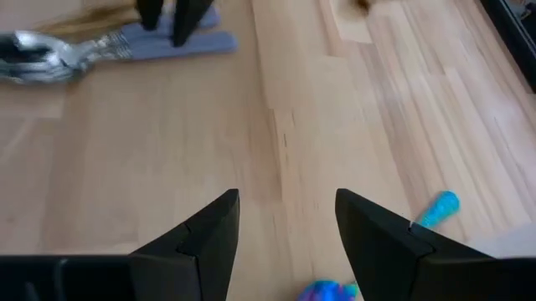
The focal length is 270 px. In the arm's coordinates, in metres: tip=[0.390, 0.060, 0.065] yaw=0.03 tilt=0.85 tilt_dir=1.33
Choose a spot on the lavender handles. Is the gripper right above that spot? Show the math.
Lavender handles: at (203, 43)
Where the gripper would land: (248, 230)
Error right in the image ≈ -0.045 m
Error up in the image ≈ 0.143 m
Image right, in the arm's axes = (cos(yaw), sin(yaw)) = (cos(0.03), sin(0.03)) = (1.000, 0.030)
Image up, in the arm's axes = (-sin(yaw), cos(yaw)) = (-0.030, 1.000)
Move = error right × image right + error up × image up = -0.045 × (1.000, 0.030) + 0.143 × (-0.030, 1.000) = (-0.049, 0.142) m
Goal = tip + move = (0.390, 0.060) + (-0.049, 0.142) = (0.341, 0.202) m
Length of the move = √((-0.049)² + 0.142²) = 0.150 m
Lined up (within 0.02 m)? 0.150 ≥ 0.02, so no
